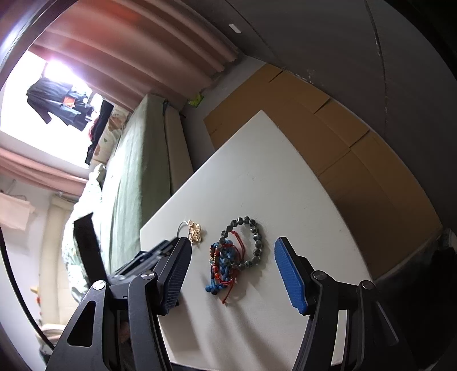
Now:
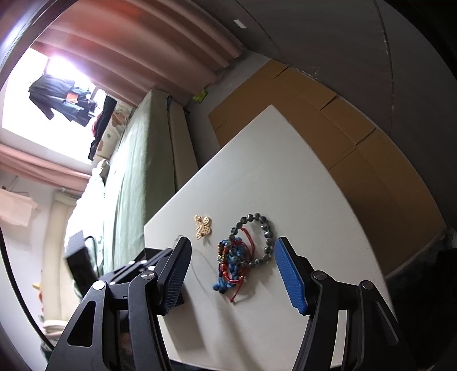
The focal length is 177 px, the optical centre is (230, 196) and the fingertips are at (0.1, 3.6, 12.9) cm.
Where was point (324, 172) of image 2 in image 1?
[311, 175]
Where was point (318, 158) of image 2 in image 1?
[305, 161]
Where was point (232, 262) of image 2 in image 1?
[223, 265]
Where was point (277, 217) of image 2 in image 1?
[266, 220]
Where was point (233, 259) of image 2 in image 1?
[224, 261]
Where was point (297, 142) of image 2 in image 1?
[285, 146]
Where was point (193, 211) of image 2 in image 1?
[187, 214]
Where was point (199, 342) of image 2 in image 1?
[194, 343]
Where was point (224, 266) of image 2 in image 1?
[216, 268]
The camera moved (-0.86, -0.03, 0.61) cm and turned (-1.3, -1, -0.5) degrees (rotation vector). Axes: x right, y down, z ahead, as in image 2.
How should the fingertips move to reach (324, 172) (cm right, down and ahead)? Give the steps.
Match in image 1: (311, 175)
Lens distortion: too large to triangulate
Depth: about 17.3 cm
Right of the camera: about 10.3 cm
Down from the camera: about -2.7 cm
From the fingertips = (right, down, depth) - fingertips = (10.3, -2.7, 17.3) - (0.1, 3.6, 12.9) = (10.2, -6.3, 4.4) cm
If I closed now, would that point be between the fingertips? no
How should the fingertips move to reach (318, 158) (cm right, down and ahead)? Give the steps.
Match in image 1: (305, 161)
Lens distortion: too large to triangulate
Depth: about 18.1 cm
Right of the camera: about 10.1 cm
Down from the camera: about -4.4 cm
From the fingertips = (right, down, depth) - fingertips = (10.1, -4.4, 18.1) - (0.1, 3.6, 12.9) = (10.0, -8.0, 5.2) cm
If I closed now, would that point be between the fingertips? no
